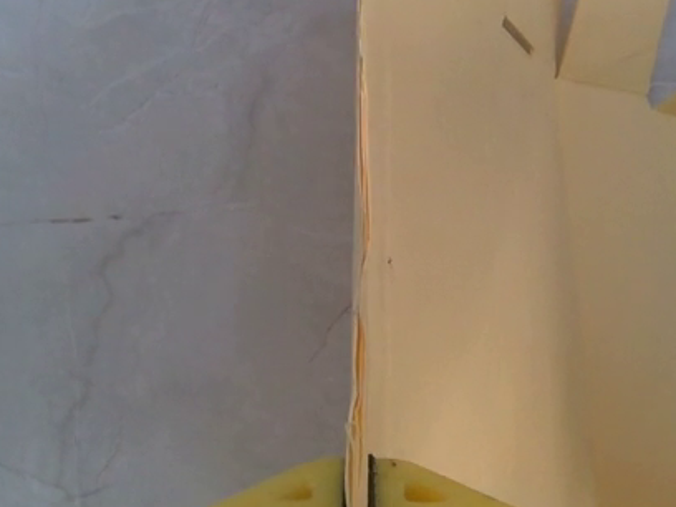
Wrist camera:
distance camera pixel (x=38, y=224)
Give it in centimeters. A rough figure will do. 17 centimeters
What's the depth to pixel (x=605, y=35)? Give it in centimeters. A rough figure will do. 22 centimeters
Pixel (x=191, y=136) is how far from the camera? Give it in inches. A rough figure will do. 7 inches
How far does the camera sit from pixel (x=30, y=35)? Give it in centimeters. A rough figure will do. 18 centimeters
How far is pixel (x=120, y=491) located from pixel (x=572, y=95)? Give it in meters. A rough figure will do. 0.18 meters
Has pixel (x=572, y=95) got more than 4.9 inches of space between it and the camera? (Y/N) Y
